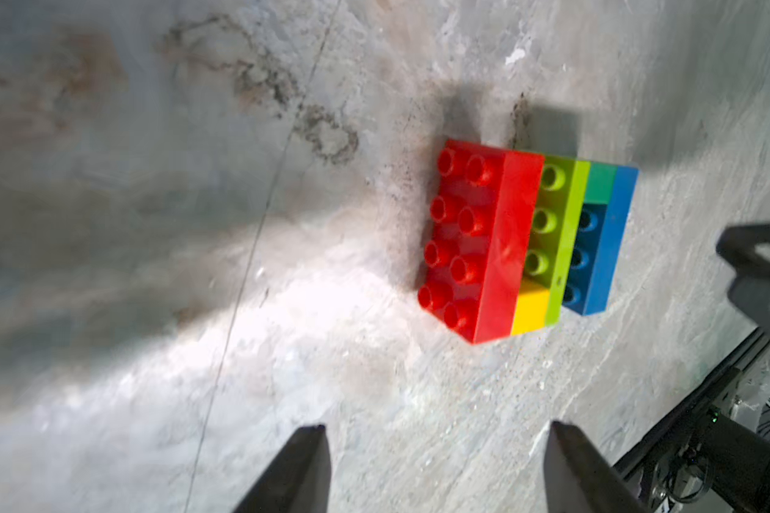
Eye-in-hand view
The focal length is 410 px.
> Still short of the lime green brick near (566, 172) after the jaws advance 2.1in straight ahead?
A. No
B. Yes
B
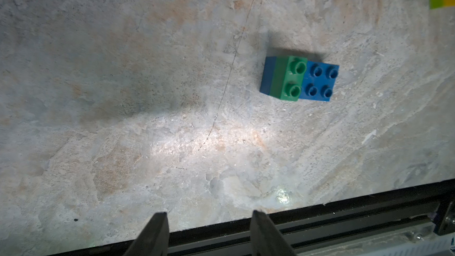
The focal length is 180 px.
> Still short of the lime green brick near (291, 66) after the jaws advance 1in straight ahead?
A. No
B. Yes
B
